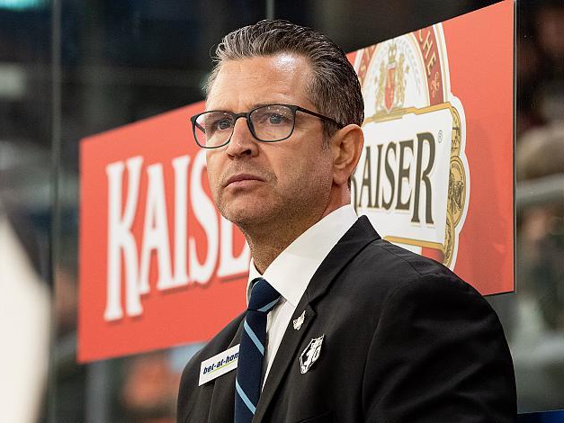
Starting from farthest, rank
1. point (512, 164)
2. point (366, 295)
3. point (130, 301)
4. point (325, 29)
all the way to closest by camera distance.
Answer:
point (130, 301), point (325, 29), point (512, 164), point (366, 295)

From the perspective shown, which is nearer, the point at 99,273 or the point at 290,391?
the point at 290,391

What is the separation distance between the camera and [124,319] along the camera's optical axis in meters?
8.57

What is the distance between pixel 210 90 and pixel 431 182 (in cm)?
67

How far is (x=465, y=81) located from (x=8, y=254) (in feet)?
12.5

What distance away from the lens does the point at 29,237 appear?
916 centimetres

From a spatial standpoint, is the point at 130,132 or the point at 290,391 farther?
the point at 130,132

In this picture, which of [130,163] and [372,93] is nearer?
[372,93]

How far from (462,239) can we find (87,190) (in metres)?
3.58

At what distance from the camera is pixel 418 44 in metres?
5.98

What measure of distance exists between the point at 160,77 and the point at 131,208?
1.48ft

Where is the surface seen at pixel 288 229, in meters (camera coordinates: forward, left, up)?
(5.00, -0.01, -0.04)

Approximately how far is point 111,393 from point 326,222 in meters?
3.94

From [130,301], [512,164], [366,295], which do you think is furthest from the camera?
[130,301]

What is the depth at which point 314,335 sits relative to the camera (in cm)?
459

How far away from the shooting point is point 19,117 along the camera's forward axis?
9.17m

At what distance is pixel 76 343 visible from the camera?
892 cm

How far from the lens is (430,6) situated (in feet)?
20.0

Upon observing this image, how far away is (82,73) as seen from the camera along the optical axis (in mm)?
9025

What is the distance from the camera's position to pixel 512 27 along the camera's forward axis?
17.6 ft

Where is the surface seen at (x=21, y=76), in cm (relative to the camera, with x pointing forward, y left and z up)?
(917, 93, 48)

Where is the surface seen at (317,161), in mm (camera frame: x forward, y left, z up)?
(5000, -70, 97)

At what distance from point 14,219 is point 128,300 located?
2.66 ft
